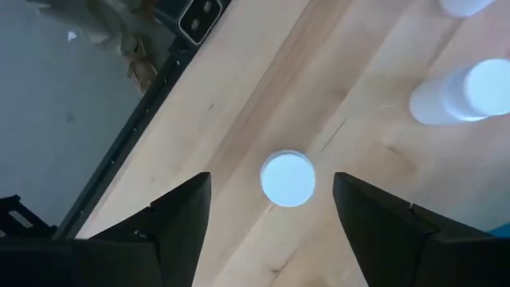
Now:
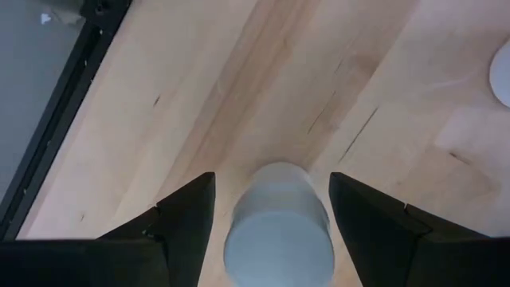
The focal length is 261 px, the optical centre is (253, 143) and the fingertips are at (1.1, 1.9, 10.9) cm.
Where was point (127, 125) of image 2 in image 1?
[189, 121]
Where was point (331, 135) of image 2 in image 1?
[318, 133]
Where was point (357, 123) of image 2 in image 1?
[334, 127]
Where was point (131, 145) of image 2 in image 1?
[192, 133]
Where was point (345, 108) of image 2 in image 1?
[327, 118]
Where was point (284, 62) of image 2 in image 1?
[291, 89]
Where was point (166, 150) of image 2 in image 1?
[215, 137]
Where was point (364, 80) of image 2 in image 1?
[338, 103]
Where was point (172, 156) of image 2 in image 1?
[218, 141]
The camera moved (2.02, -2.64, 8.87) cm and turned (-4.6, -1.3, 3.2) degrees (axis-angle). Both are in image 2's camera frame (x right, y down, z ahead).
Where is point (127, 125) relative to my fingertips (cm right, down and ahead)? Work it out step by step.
Match in image 1: (189, 121)
Lens distortion: small
Without the rotation = (189, 121) rotated by (4.6, 1.3, -3.2) degrees = (193, 103)
Parallax in x = 193 - 127 = 66 px
Pixels from centre = 193 - 253 = -60 px
Depth = (focal length · move right - pixels from centre · move ahead) / parallax = (261 · 2.02 - (-60) · 8.87) / 66 = (527.22 - (-532.2)) / 66 = 1059.42 / 66 = 16.1 cm
Right of the camera = (x - centre x) · depth / focal length = (127 - 253) · 16.1 / 261 = -7.8 cm
Down from the camera = (y - centre y) · depth / focal length = (125 - 143) · 16.1 / 261 = -1.1 cm
From the fingertips = (right, down, depth) - fingertips = (-7.8, -1.1, 16.1) - (1.1, 1.9, 10.9) = (-8.9, -3.0, 5.2) cm
Would closing now pinch that exact spot? no
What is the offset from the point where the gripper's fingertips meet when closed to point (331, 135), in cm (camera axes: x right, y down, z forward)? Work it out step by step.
Match in image 1: (318, 133)
Lens distortion: small
Without the rotation = (318, 133) rotated by (4.6, 1.3, -3.2) degrees = (324, 108)
Parallax in y = 108 - 135 = -27 px
Pixels from centre = 108 - 143 = -35 px
Depth = (focal length · move down - pixels from centre · move ahead) / parallax = (261 · (-2.64) - (-35) · 8.87) / (-27) = (-689.04 - (-310.45)) / (-27) = -378.59 / (-27) = 14.0 cm
Right of the camera = (x - centre x) · depth / focal length = (331 - 253) · 14.0 / 261 = 4.2 cm
Down from the camera = (y - centre y) · depth / focal length = (135 - 143) · 14.0 / 261 = -0.4 cm
From the fingertips = (right, down, depth) - fingertips = (4.2, -0.4, 14.0) - (1.1, 1.9, 10.9) = (3.1, -2.3, 3.1) cm
Would closing now pinch that exact spot? no
